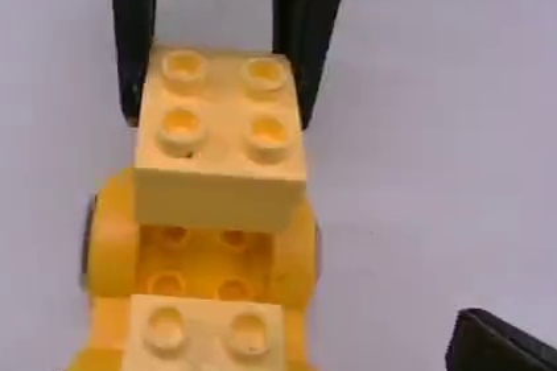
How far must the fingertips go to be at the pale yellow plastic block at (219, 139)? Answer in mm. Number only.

38

